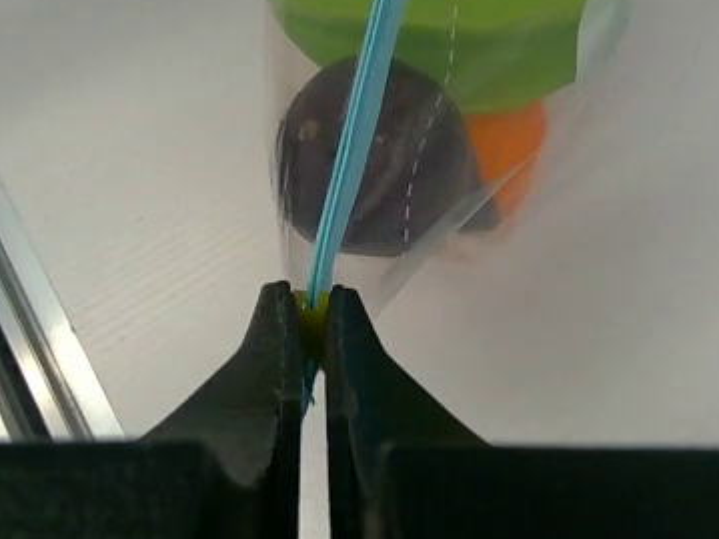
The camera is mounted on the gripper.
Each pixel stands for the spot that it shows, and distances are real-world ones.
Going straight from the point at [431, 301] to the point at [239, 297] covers 8.6 cm.
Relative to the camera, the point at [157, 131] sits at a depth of 37.4 cm.
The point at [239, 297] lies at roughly 35.5 cm from the camera.
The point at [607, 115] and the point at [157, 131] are 21.4 cm apart.
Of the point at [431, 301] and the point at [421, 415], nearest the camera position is the point at [421, 415].
